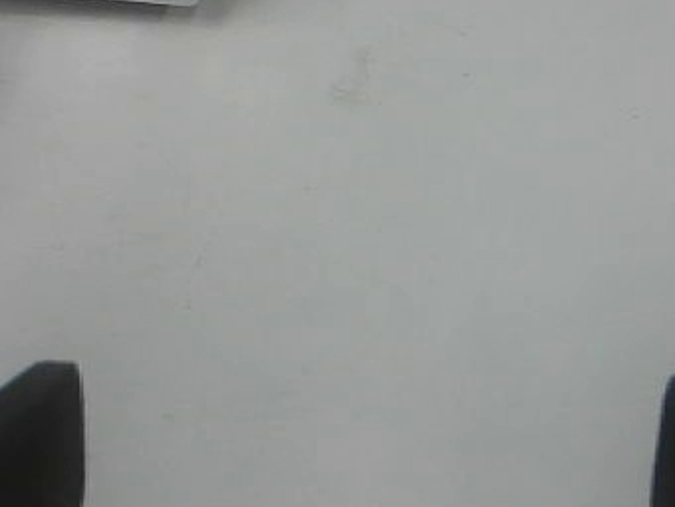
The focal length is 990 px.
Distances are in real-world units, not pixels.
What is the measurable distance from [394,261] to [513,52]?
0.503 ft

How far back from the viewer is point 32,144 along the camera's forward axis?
0.474 meters

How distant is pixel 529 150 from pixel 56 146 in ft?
0.737

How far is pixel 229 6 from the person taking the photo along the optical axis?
0.538 m

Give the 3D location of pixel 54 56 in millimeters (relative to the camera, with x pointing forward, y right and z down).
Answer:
(512, -145, -101)

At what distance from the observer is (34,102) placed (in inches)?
19.36

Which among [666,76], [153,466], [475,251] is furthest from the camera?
[666,76]

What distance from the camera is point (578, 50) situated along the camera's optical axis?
0.515 m

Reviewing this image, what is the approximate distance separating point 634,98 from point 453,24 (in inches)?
4.12

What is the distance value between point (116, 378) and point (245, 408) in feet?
0.173

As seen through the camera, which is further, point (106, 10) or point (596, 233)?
point (106, 10)

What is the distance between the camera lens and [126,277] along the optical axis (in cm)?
42.6

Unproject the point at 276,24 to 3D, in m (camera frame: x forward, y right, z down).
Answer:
(0.529, -0.033, -0.123)

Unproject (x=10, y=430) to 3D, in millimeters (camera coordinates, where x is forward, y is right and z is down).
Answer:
(98, -31, 17)

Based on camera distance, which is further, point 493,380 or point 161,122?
point 161,122

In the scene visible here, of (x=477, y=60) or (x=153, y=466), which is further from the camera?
(x=477, y=60)

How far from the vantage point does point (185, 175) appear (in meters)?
0.461

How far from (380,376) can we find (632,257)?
0.414 ft

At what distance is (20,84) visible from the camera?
499 mm

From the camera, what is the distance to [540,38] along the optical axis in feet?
1.711

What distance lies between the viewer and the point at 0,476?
3.72 inches

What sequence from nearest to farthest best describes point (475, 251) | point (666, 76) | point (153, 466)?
point (153, 466), point (475, 251), point (666, 76)
